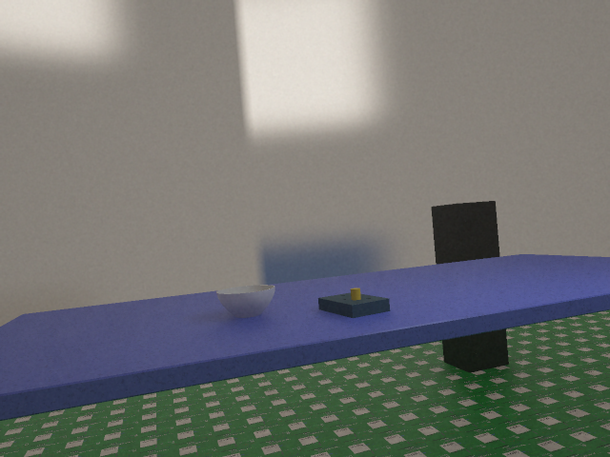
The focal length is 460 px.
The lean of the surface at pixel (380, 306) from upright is 1°.
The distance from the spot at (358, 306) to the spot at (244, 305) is 8.2 inches.
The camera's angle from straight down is 90°.
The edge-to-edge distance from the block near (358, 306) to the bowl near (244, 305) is 3.3 inches.
